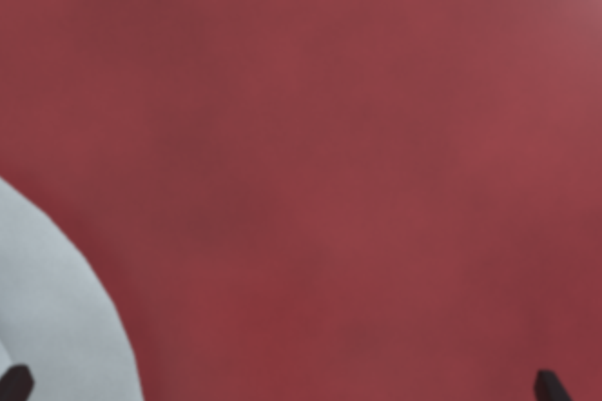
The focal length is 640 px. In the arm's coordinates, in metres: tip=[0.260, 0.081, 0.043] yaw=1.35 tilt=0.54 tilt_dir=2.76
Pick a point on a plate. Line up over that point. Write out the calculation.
Plate: pixel (28, 316)
Where the gripper would land: (283, 292)
Gap right in the picture ≈ -0.076 m
Gap up in the picture ≈ -0.006 m
Picture right, in the arm's axes = (cos(yaw), sin(yaw)) = (cos(1.35), sin(1.35)) = (0.219, 0.976)
Picture up, in the arm's axes = (-sin(yaw), cos(yaw)) = (-0.976, 0.219)
Move = gap right × picture right + gap up × picture up = -0.076 × (0.219, 0.976) + (-0.006) × (-0.976, 0.219) = (-0.011, -0.075) m
Target = tip + move = (0.260, 0.081) + (-0.011, -0.075) = (0.249, 0.006) m
Length of the move = √((-0.011)² + (-0.075)²) = 0.076 m
Lined up already (within 0.02 m)? 0.076 ≥ 0.02, so no
